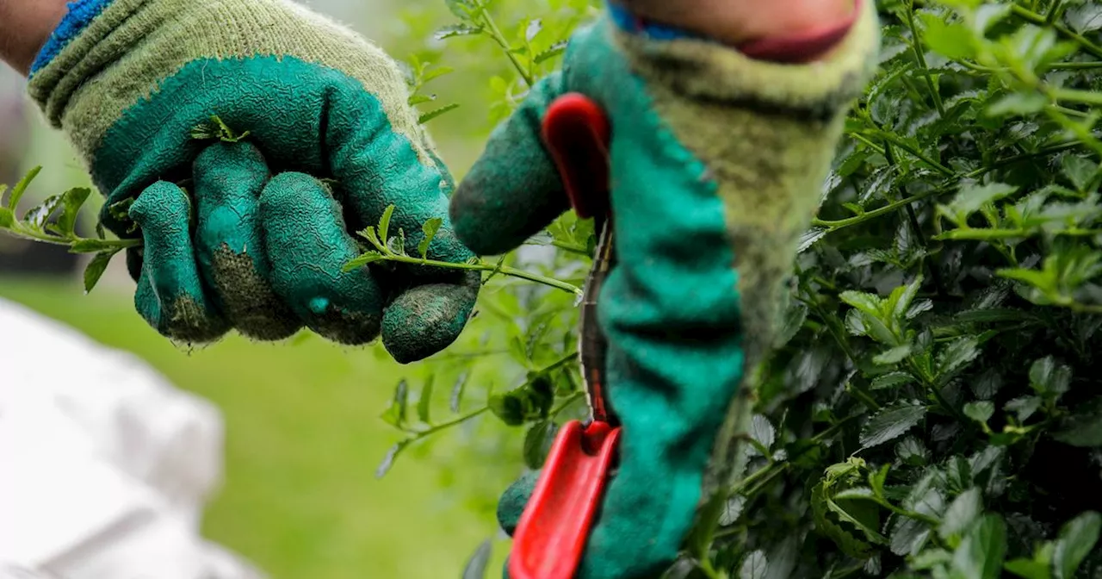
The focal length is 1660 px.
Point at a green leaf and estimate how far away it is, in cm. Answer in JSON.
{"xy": [978, 199], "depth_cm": 46.0}
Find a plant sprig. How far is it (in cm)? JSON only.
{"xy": [430, 229], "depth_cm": 55.8}
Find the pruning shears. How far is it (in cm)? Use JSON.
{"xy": [602, 430], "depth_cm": 48.3}
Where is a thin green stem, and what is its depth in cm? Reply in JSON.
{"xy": [485, 268], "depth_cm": 58.5}
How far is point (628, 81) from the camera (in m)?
0.445
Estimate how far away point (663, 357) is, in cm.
44.4
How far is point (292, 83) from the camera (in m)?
0.596
